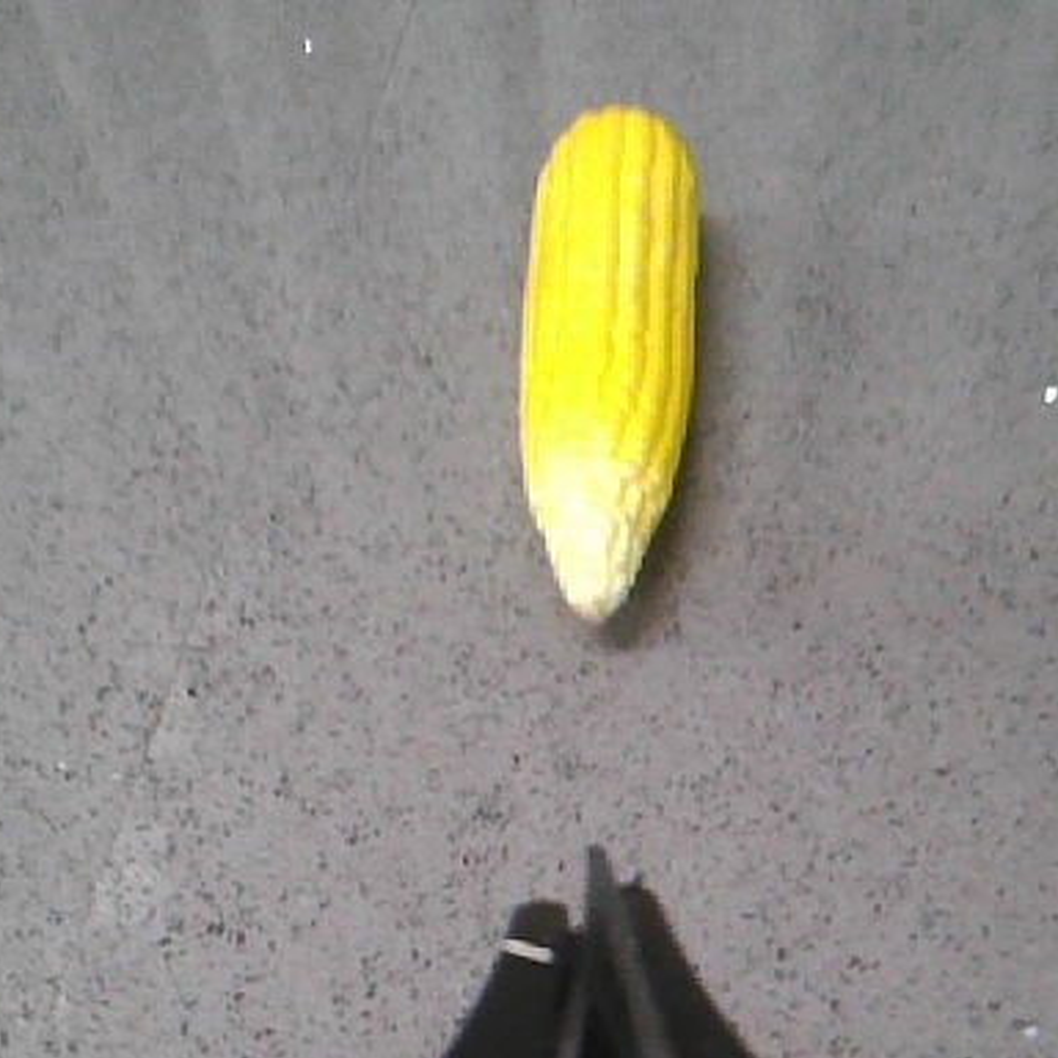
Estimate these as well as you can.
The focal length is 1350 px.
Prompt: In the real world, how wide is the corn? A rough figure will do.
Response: 45 mm

